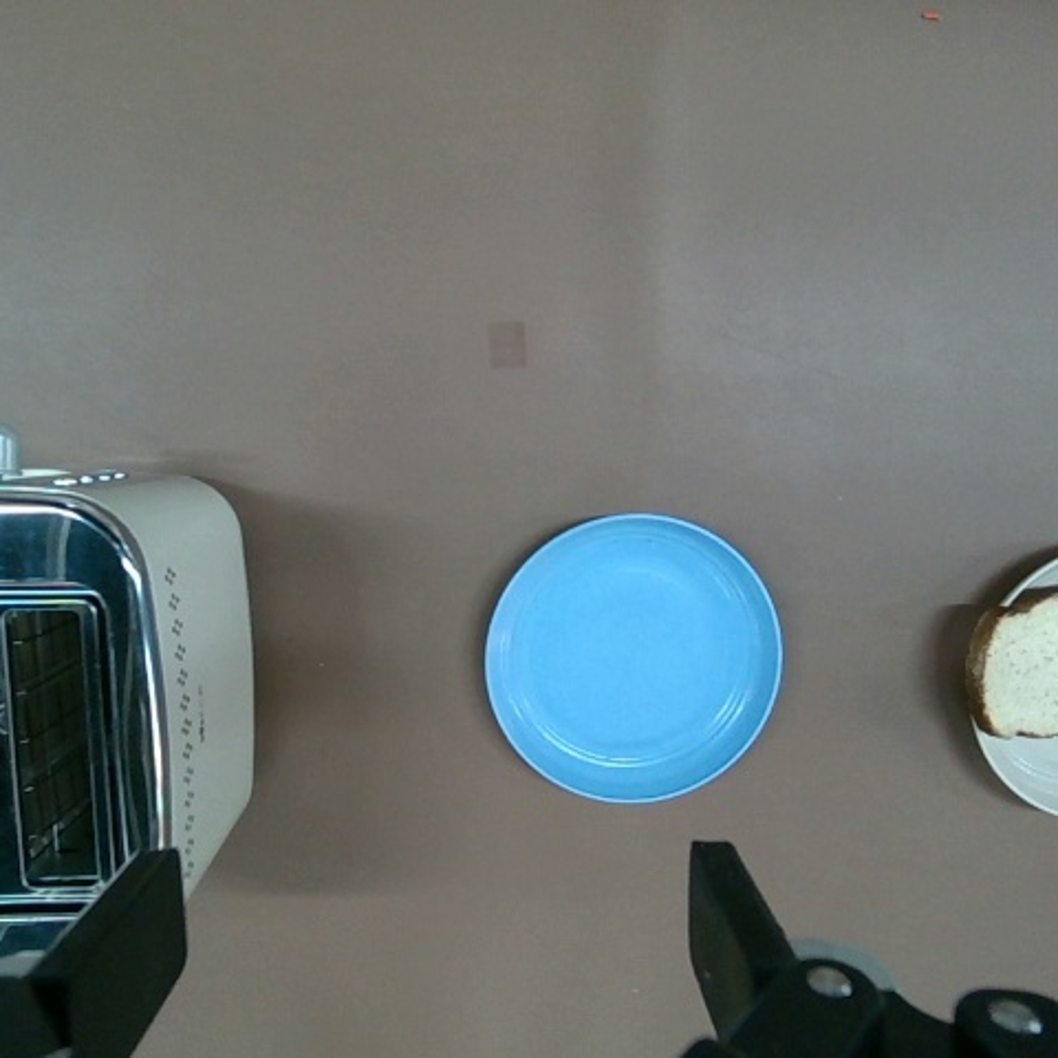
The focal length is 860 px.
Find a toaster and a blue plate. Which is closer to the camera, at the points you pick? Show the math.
Toaster: at (95, 589), depth ≈ 39.3 cm
Blue plate: at (633, 655), depth ≈ 58.4 cm
Comparison: 39.3 < 58.4
Closer: toaster
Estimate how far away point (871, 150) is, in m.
0.55
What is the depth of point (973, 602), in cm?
59.1
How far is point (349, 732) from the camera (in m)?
0.59
